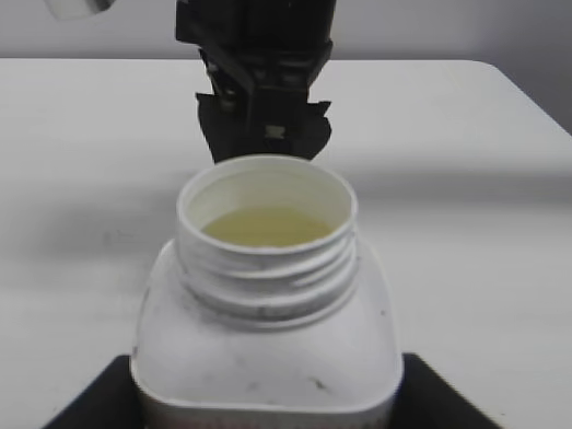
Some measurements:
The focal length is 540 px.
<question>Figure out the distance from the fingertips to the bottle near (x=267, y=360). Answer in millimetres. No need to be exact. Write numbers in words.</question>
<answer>twenty-six millimetres</answer>
